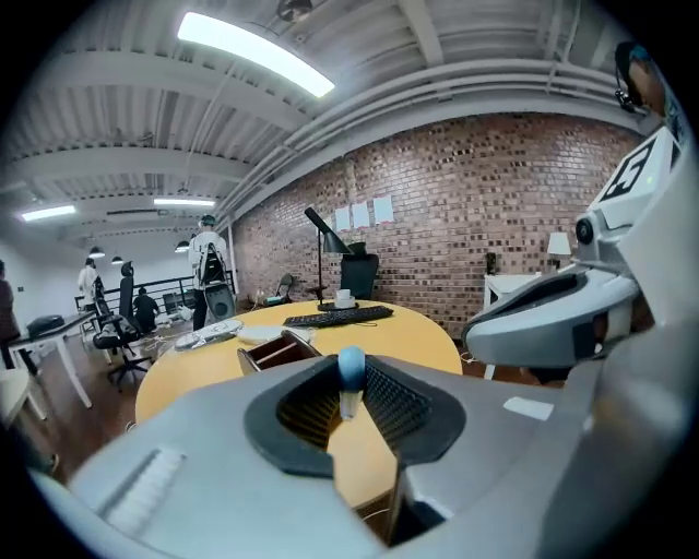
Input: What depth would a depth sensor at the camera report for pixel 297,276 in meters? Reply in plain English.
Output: Pixel 297,276 is at a depth of 2.80 m.
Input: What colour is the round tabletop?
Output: Yellow-orange
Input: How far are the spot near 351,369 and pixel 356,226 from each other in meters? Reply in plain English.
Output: In the real scene, the spot near 351,369 and pixel 356,226 are separated by 2.04 m, point to point.
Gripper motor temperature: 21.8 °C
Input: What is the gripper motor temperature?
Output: The gripper motor temperature is 21.8 °C.
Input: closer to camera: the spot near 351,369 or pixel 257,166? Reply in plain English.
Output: Of the two, the spot near 351,369 and pixel 257,166, the one nearest the camera is the spot near 351,369.
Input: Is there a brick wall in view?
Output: Yes, a brick wall runs behind the table.
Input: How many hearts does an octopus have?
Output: An octopus has three hearts.
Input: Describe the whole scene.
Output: A gripper is holding a small object with a blue, rounded top above a yellow table in a large indoor workspace. A keyboard, a desk lamp and an open brown box are on the table, with a brick wall behind it. Several people and some office chairs are visible in the background on the left.
